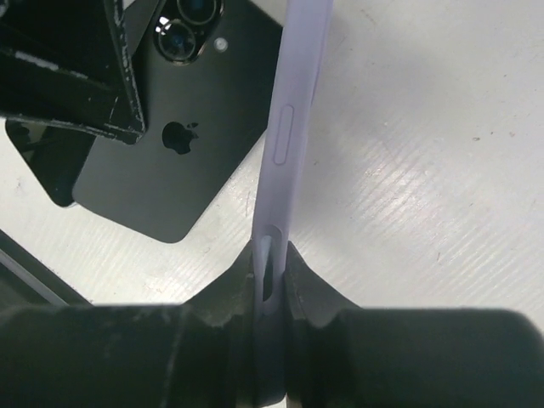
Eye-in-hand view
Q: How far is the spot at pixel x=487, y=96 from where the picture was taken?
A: approximately 0.166 meters
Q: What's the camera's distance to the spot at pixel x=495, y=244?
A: approximately 0.185 meters
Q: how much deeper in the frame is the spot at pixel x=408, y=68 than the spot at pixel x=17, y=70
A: approximately 0.052 meters
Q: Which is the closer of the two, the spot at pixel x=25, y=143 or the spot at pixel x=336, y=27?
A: the spot at pixel x=336, y=27
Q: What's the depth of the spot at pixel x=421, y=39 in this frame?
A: approximately 0.165 meters
